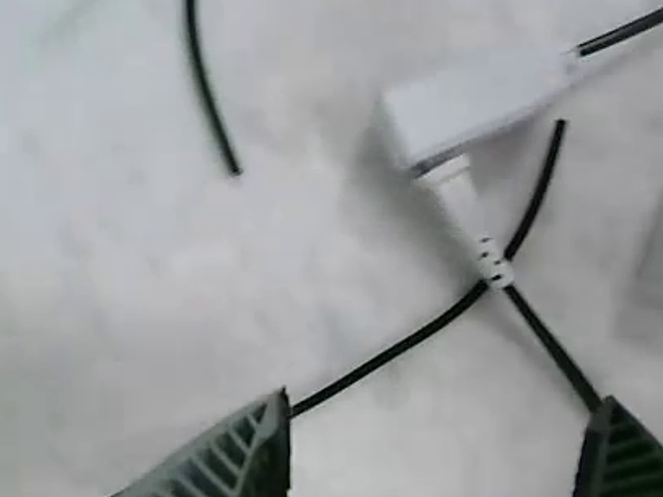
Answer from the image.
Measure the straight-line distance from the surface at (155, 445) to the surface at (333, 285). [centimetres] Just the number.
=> 7.2
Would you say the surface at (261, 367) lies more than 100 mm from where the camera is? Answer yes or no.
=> Yes
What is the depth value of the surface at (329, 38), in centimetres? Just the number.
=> 22.3
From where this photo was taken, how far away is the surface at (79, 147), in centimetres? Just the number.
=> 22.7
